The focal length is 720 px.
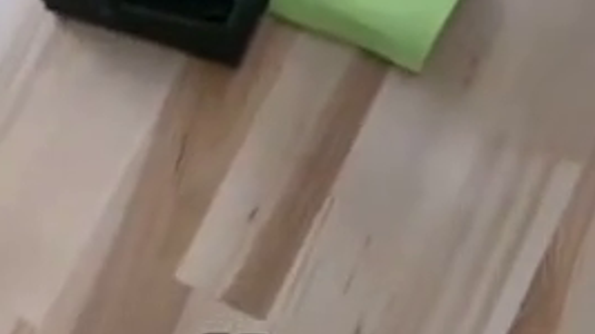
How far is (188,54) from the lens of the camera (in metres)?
0.343

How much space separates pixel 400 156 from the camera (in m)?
0.319

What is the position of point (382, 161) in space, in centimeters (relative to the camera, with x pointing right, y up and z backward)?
(3.4, 0.2, -31.9)

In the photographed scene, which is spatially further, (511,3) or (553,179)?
(511,3)

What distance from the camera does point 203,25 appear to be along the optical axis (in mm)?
320

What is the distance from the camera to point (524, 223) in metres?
0.306

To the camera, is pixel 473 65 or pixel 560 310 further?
pixel 473 65

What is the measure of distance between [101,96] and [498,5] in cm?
18.1

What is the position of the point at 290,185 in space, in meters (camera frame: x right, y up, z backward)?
(-0.004, -0.009, -0.319)

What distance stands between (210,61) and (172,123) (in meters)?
0.034

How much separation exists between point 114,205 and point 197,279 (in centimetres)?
5.2

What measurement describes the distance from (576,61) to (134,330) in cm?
21.7

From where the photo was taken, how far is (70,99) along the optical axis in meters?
0.341

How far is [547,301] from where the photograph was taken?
0.970 feet

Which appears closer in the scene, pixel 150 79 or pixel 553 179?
pixel 553 179

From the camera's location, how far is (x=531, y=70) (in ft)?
1.073

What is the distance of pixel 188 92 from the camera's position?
33.7 centimetres

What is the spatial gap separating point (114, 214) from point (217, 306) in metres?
0.064

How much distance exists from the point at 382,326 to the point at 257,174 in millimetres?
84

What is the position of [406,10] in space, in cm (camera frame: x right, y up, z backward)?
(4.4, 6.5, -32.5)

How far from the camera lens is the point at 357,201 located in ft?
1.031
